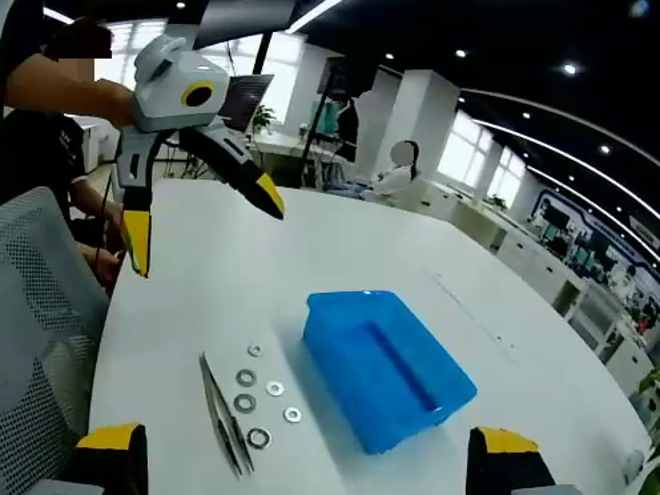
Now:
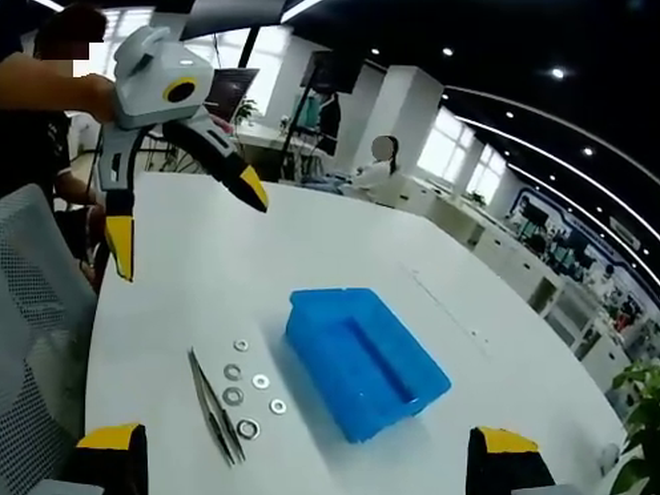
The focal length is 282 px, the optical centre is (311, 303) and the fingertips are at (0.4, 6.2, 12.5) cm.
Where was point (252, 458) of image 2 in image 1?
[261, 468]
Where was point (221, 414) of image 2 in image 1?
[230, 421]
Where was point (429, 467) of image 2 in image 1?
[451, 480]
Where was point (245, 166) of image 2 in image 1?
[261, 173]
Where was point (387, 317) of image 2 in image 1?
[410, 321]
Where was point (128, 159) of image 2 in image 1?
[146, 159]
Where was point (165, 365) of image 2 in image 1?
[177, 369]
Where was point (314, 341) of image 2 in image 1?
[331, 346]
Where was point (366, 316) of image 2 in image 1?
[387, 319]
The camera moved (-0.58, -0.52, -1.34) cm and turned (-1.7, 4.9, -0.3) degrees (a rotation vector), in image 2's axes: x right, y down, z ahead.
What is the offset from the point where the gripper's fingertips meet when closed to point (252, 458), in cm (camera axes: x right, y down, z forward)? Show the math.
In image 1: (261, 468)
Lens distortion: too large to triangulate
Depth by eye ≈ 19.8 cm
Right of the camera ≈ -4.8 cm
Down from the camera ≈ 12.4 cm
Offset = (right, down, depth) - fingertips = (-4.8, 12.4, 19.8) - (0.4, 6.2, 12.5) = (-5.2, 6.2, 7.3) cm
Would the fingertips close on that exact spot? no
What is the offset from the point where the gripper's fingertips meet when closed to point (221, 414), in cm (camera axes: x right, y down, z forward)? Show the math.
In image 1: (230, 421)
Lens distortion: too large to triangulate
Depth by eye ≈ 22.1 cm
Right of the camera ≈ -7.8 cm
Down from the camera ≈ 9.5 cm
Offset = (right, down, depth) - fingertips = (-7.8, 9.5, 22.1) - (0.4, 6.2, 12.5) = (-8.2, 3.3, 9.6) cm
Would the fingertips close on that exact spot? no
